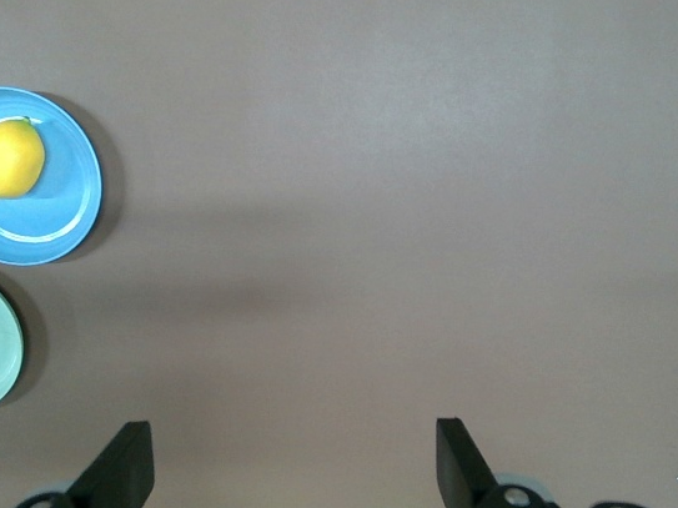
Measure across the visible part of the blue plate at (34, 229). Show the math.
Real span ~ 19.5 cm
Opposite edges: (13, 87), (13, 263)
Apparent span = 263 - 87 = 176 px
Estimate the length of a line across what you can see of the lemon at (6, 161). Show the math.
Real span ~ 8.2 cm
Opposite edges: (6, 120), (6, 197)
Apparent span = 197 - 120 = 77 px
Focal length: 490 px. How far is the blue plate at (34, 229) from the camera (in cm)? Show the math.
Depth = focal length * real span / apparent span = 490 * 19.5 / 176 = 54.3 cm
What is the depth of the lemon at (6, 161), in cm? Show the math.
Depth = focal length * real span / apparent span = 490 * 8.2 / 77 = 52.2 cm
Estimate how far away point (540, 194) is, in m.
0.552
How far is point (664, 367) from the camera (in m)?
0.592
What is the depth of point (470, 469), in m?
0.118
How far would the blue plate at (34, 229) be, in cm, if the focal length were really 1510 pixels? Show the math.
Depth = focal length * real span / apparent span = 1510 * 19.5 / 176 = 167.3 cm
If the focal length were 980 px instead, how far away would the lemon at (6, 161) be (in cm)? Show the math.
Depth = focal length * real span / apparent span = 980 * 8.2 / 77 = 104.4 cm
